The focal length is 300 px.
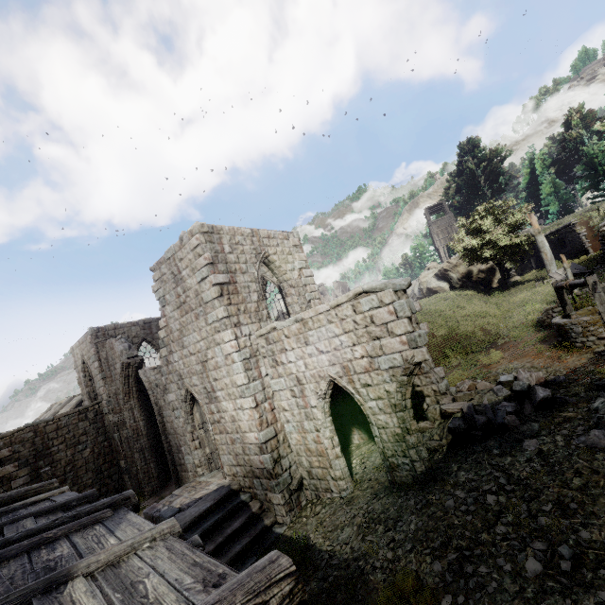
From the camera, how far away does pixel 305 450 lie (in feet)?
35.3

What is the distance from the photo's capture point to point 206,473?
13.4 meters

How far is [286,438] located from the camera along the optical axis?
36.7ft

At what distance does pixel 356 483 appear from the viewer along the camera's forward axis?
9930 millimetres

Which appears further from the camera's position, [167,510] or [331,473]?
[167,510]

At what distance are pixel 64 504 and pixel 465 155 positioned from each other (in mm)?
52953

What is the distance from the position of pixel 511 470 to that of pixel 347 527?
4446mm

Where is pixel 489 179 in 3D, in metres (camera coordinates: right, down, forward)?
(26.23, -17.33, 42.50)

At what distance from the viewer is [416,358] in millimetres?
7836

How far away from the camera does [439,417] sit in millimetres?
10180

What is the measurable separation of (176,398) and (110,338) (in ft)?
27.0

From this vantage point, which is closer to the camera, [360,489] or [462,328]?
[360,489]

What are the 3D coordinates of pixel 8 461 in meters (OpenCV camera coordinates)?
(-15.37, 8.34, 15.84)

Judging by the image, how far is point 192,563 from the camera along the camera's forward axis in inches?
120

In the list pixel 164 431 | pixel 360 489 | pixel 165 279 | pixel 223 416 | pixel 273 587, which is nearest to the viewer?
pixel 273 587

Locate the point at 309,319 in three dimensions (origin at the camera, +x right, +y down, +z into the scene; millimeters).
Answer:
(233, 543, 9922)

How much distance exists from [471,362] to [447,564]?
972cm

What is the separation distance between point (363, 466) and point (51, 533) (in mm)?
9115

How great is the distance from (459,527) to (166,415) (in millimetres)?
13145

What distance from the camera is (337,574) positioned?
6.89m

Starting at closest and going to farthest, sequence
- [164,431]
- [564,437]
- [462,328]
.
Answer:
1. [564,437]
2. [164,431]
3. [462,328]

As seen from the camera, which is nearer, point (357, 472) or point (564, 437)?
point (564, 437)

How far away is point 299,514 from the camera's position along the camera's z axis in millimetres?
10375
